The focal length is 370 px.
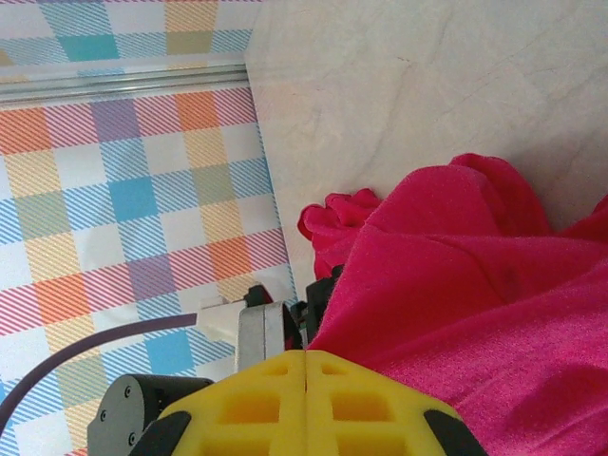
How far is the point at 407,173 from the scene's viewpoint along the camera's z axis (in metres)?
0.37

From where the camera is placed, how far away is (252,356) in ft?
0.57

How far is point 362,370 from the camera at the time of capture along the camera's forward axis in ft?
0.26

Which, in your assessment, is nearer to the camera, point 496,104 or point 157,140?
point 496,104

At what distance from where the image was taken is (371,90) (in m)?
0.40

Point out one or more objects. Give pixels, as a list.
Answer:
- cloth [475, 285]

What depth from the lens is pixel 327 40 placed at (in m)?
0.46

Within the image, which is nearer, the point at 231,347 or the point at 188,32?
the point at 188,32

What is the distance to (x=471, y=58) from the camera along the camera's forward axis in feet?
0.89

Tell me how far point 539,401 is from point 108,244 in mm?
806

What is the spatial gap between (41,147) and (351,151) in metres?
0.67

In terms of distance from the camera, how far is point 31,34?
59.6 cm

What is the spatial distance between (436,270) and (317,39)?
431 millimetres

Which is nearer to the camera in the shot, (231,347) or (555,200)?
(555,200)

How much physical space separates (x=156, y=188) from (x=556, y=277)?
0.80 metres

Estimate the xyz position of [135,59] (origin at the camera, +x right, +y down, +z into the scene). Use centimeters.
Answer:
(-32.7, -33.9, 73.7)

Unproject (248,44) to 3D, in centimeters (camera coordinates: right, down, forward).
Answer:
(-10.6, -38.4, 77.0)

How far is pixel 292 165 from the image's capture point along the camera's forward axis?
26.75 inches
